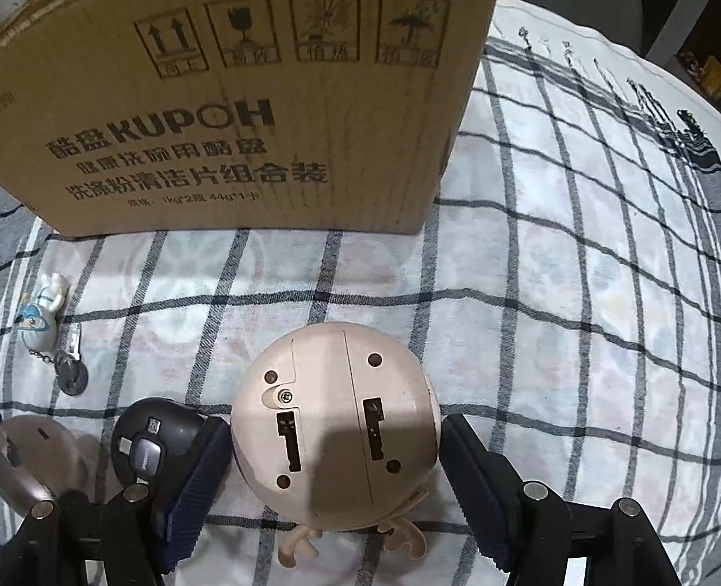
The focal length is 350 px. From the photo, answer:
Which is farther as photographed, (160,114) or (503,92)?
(503,92)

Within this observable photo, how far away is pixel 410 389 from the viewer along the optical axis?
0.331ft

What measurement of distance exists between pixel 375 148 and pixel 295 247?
0.080 metres

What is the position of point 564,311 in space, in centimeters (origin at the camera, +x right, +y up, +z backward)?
(11.5, -0.8, -17.7)

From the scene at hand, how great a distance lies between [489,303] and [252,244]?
128mm

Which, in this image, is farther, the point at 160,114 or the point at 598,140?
the point at 598,140

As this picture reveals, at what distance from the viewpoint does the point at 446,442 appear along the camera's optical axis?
4.04 inches

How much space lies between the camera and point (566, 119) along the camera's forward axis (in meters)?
0.233

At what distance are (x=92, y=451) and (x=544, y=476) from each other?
0.247m

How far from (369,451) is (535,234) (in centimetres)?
16.3

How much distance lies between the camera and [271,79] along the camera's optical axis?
0.290 ft

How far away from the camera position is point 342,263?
181mm

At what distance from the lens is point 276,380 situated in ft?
0.339

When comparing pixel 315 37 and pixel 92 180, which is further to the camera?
pixel 92 180

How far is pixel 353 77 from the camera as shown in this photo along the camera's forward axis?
89 mm

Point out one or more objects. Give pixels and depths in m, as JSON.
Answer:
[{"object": "round beige toy", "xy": [336, 426], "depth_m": 0.096}, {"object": "checked cloth", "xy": [587, 306], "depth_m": 0.178}]

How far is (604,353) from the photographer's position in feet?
0.556

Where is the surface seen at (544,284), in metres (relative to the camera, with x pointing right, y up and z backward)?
(0.104, 0.007, -0.181)
